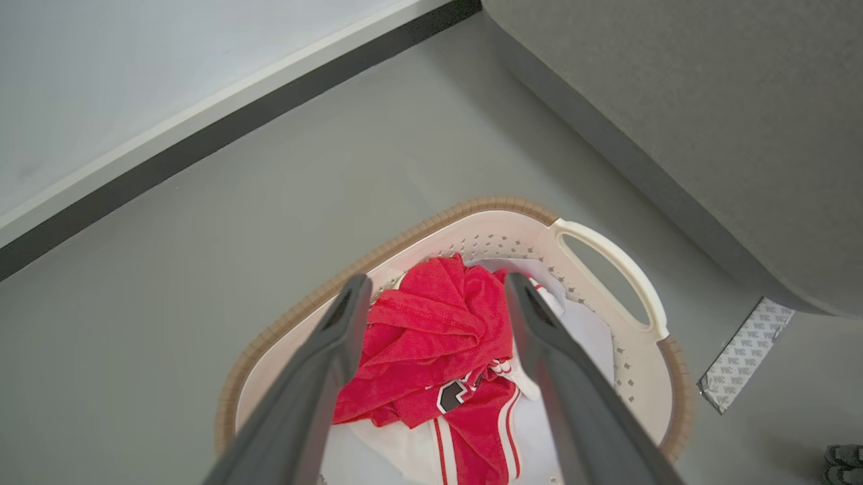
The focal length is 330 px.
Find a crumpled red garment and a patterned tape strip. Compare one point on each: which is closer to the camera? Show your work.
Crumpled red garment: at (431, 336), depth ≈ 26.9 cm
Patterned tape strip: at (746, 353), depth ≈ 37.8 cm
Depths: 26.9 < 37.8
Closer: crumpled red garment
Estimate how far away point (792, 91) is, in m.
0.217
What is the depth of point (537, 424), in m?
0.300
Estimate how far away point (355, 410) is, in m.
0.271
